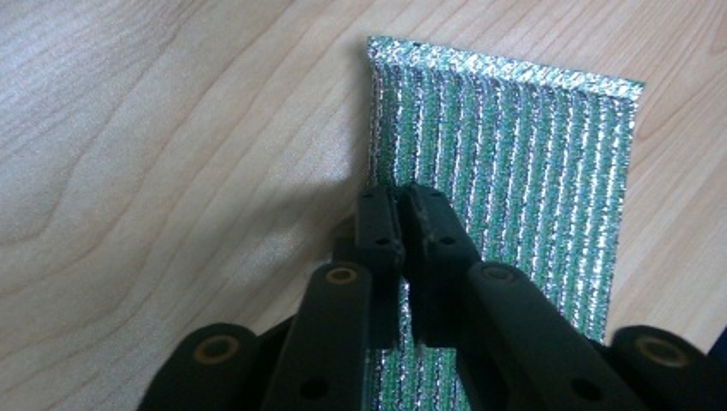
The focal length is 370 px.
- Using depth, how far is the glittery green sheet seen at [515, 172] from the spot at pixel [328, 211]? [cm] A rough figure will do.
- 6 centimeters
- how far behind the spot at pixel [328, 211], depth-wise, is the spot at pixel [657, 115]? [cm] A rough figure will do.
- 4 centimeters
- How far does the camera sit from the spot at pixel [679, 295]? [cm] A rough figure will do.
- 18 centimeters
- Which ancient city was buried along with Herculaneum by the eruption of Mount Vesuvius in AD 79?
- The Roman city of Pompeii was buried by that eruption.
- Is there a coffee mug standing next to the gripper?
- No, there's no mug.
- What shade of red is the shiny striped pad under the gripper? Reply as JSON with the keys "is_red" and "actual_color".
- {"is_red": false, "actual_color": "green and silver"}
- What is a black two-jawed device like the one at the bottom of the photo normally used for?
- Grasping and holding objects
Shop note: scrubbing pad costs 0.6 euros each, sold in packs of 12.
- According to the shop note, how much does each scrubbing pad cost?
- 0.6 euros
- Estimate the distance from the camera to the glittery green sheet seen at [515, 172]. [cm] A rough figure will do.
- 12 centimeters
